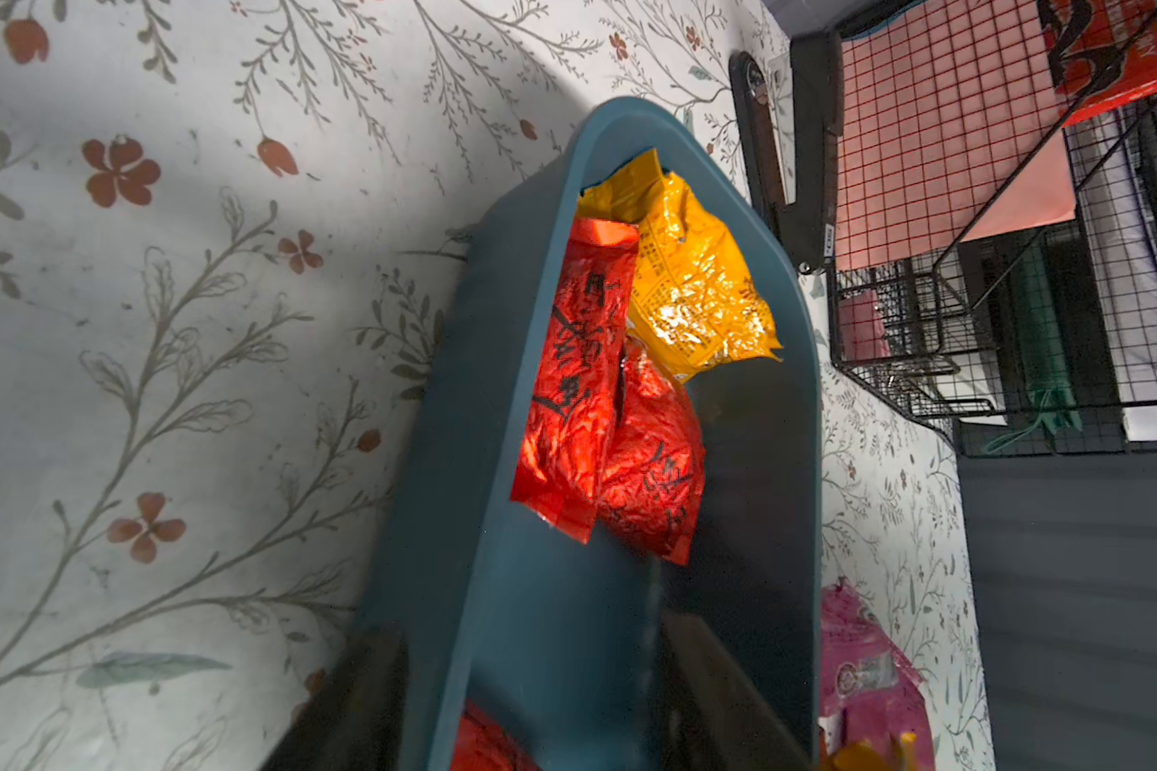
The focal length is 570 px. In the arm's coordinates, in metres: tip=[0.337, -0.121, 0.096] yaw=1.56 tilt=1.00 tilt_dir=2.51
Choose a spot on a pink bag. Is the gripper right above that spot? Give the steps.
Pink bag: pixel (863, 662)
Where the gripper would land: (469, 633)
Error right in the picture ~ 0.246 m
Error up in the picture ~ -0.045 m
Picture right, in the arm's axes = (cos(yaw), sin(yaw)) = (cos(1.56), sin(1.56)) = (0.011, 1.000)
Picture up, in the arm's axes = (-sin(yaw), cos(yaw)) = (-1.000, 0.011)
Move = error right * picture right + error up * picture up = 0.246 * (0.011, 1.000) + (-0.045) * (-1.000, 0.011) = (0.048, 0.246) m
Target = tip + move = (0.337, -0.121) + (0.048, 0.246) = (0.385, 0.125) m
Distance to move = sqrt(0.048**2 + 0.246**2) = 0.251 m
Lined up (within 0.02 m)? 0.251 >= 0.02, so no
